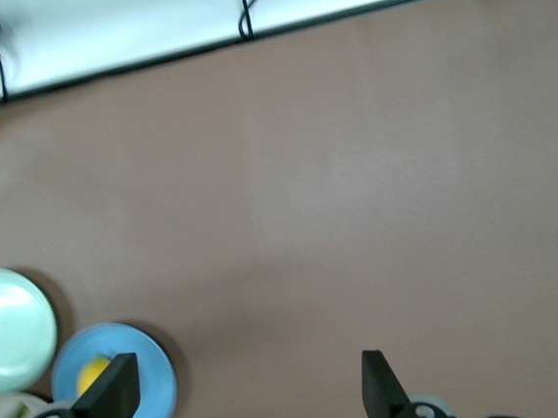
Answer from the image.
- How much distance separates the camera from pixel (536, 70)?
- 59.9 centimetres.
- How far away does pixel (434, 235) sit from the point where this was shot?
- 60.0 centimetres.
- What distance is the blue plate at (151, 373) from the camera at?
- 61.2 centimetres.
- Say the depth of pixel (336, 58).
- 62.2 centimetres.
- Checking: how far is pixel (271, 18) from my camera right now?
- 63.1 centimetres.
